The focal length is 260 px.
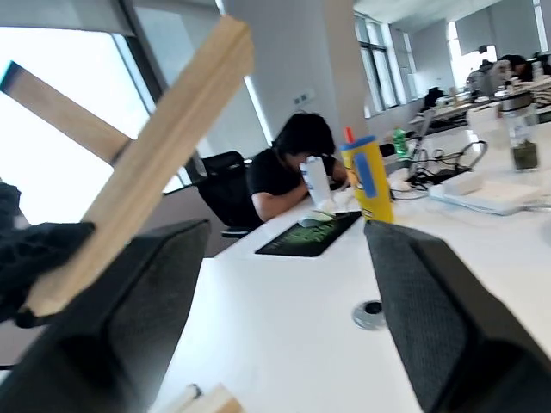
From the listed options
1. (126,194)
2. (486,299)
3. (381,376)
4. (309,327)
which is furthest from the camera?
(309,327)

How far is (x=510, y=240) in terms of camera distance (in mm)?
406

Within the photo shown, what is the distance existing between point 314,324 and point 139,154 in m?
0.31

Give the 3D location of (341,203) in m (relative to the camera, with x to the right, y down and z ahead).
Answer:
(0.205, -0.050, 0.878)

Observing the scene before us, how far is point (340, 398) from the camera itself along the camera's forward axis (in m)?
0.26

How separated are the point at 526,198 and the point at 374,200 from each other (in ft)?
0.87

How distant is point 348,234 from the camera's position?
2.134ft

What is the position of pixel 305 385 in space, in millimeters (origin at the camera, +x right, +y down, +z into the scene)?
(27, 182, 285)

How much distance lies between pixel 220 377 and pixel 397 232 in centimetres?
35.1

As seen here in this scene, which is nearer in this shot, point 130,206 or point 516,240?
point 130,206

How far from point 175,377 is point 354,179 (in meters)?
0.51

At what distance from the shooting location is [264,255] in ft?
2.32

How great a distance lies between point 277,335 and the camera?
0.38 metres

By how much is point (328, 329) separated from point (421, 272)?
0.32m

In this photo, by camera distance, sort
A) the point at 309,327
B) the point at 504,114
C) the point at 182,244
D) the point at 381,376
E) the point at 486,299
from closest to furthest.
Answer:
the point at 486,299 < the point at 182,244 < the point at 381,376 < the point at 309,327 < the point at 504,114

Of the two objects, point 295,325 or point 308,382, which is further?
point 295,325

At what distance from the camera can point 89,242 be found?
0.20 m

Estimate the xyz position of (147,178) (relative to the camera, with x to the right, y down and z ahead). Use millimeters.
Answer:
(-102, -30, 200)

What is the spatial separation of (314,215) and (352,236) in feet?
0.62

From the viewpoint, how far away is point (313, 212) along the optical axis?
0.81 meters

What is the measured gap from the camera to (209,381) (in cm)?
33.8

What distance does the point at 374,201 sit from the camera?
1.972ft
